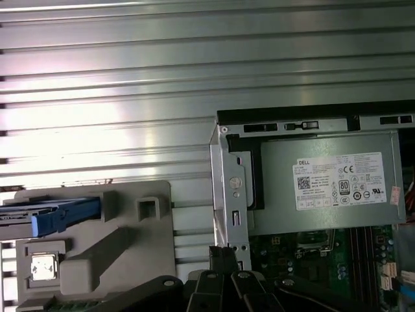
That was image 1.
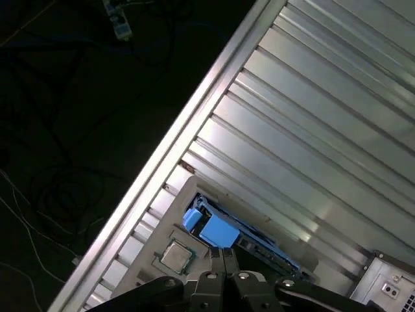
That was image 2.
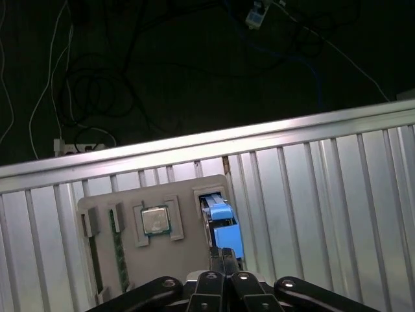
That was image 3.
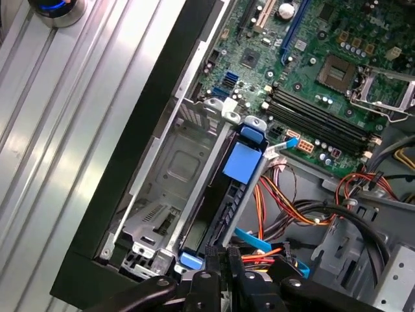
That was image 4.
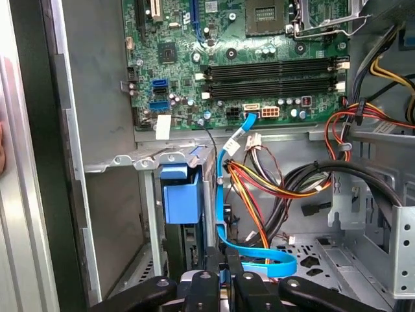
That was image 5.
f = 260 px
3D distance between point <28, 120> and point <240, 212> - 246 millimetres
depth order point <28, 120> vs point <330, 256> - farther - point <330, 256>
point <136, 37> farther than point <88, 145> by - 70 millimetres
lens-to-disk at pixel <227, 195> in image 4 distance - 198 millimetres
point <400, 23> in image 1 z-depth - 388 millimetres
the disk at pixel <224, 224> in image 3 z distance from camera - 204 millimetres
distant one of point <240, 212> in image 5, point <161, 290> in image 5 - point <240, 212> in image 5
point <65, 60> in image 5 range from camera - 151 millimetres
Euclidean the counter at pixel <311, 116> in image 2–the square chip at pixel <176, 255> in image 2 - 272 millimetres
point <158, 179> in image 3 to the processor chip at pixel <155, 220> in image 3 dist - 56 millimetres
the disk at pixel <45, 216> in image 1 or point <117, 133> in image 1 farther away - point <117, 133> in image 1
